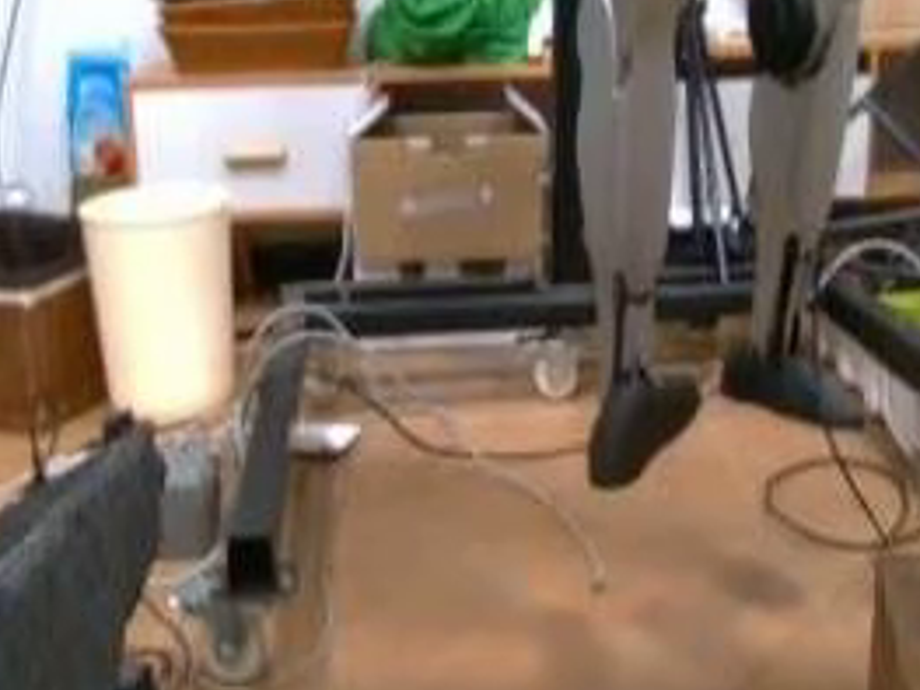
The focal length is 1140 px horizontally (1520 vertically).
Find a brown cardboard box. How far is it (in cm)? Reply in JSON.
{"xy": [446, 187], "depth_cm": 209.6}
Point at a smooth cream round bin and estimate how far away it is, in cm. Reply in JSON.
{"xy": [159, 239], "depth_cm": 177.4}
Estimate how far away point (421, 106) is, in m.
2.263
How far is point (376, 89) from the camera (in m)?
2.235
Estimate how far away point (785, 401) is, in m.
1.341
